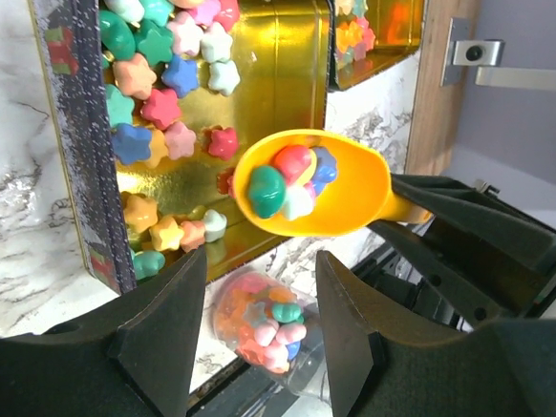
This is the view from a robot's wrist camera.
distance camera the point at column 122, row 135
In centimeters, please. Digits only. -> 19.2
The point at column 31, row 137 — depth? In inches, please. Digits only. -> 7.2
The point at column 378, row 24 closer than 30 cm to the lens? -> No.
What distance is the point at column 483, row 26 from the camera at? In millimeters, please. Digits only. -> 678
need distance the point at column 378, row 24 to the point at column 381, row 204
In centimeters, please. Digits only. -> 26.1
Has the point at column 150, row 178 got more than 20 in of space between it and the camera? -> No.
